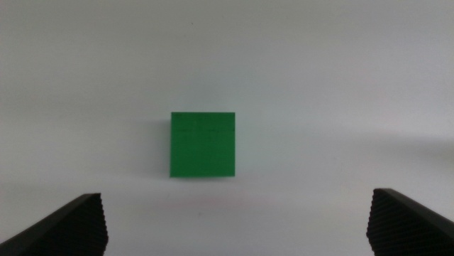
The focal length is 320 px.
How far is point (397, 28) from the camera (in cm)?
30.7
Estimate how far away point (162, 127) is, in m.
0.283
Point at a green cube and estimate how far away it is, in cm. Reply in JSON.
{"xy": [202, 155], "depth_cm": 24.7}
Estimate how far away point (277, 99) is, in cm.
29.3
